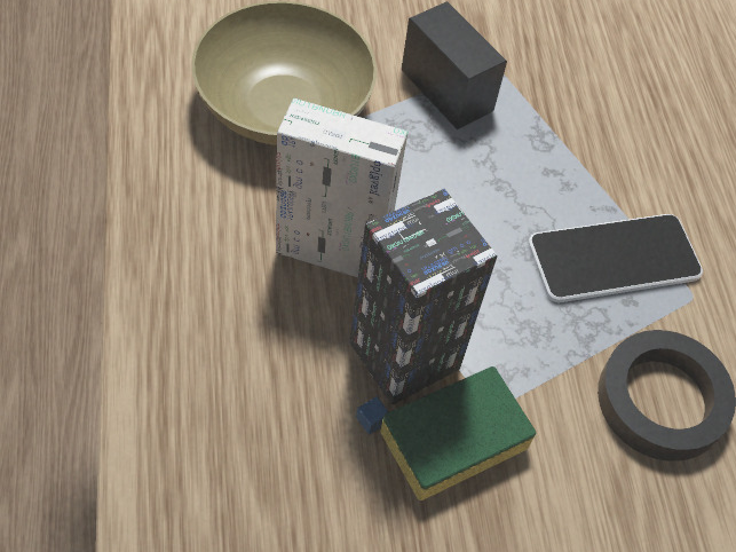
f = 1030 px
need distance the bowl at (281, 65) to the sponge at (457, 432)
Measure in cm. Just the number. 44.1
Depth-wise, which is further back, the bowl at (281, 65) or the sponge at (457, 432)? bowl
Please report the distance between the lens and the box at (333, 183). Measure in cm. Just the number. 82.6
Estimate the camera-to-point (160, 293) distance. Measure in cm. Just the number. 90.2
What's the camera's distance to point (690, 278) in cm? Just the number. 94.8
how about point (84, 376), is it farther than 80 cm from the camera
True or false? True
